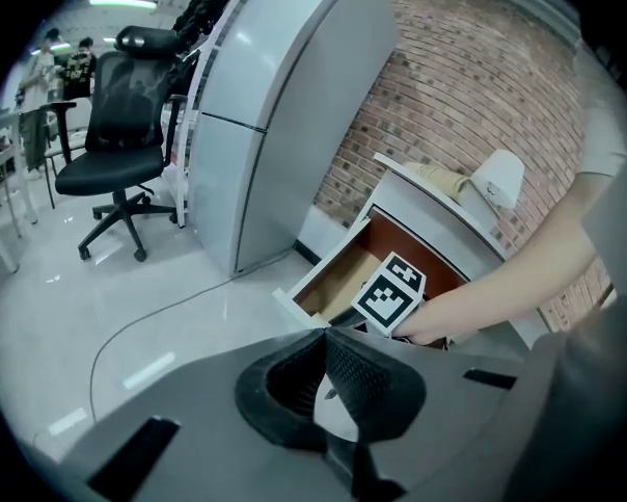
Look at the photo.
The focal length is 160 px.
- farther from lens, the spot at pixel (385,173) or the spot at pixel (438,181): The spot at pixel (385,173).
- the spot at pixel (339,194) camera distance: 93.4cm.
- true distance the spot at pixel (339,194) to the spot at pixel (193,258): 92.7cm.
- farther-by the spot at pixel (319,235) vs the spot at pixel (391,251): 67.1cm.
